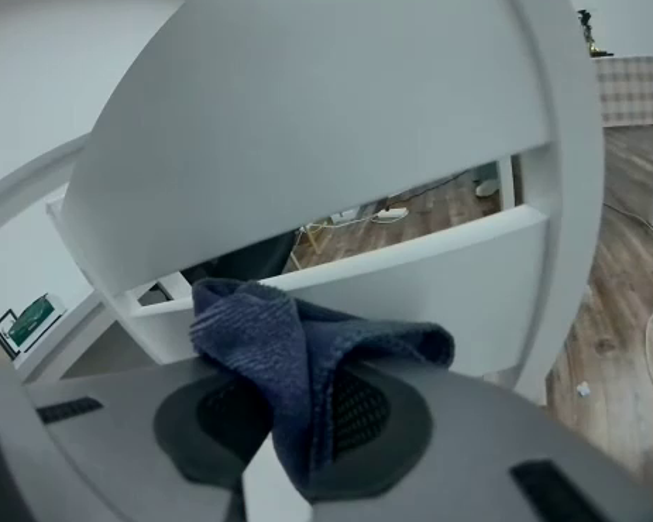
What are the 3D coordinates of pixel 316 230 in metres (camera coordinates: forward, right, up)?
(1.881, -0.087, 0.267)

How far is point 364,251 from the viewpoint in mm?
1391

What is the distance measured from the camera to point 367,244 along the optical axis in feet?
4.74

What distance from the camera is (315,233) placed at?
1845 mm

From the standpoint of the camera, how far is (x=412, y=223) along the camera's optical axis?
1.40 metres

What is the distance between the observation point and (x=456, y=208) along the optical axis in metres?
1.31

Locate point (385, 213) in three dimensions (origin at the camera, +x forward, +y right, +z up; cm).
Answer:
(161.4, 46.1, 35.8)

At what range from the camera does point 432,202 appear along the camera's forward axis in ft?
4.94

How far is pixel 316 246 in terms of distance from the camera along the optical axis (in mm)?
1689

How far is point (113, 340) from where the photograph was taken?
0.35m

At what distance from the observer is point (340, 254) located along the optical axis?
4.888 feet

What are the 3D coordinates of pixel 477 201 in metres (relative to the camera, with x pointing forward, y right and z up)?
(1.273, 1.024, 0.380)
